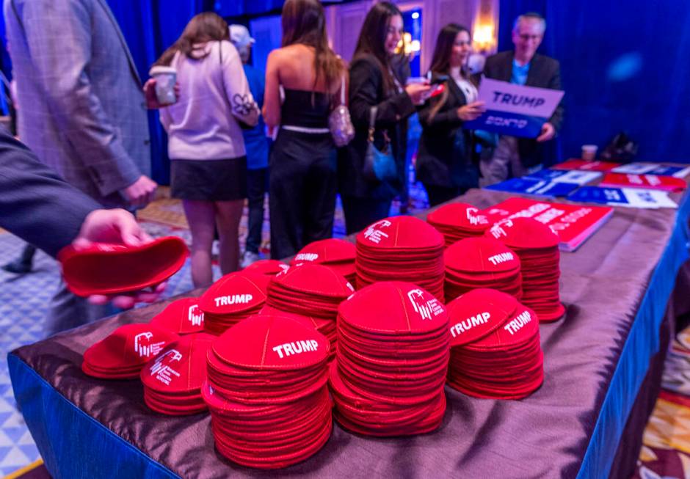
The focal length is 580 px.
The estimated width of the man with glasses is 0.48 m.
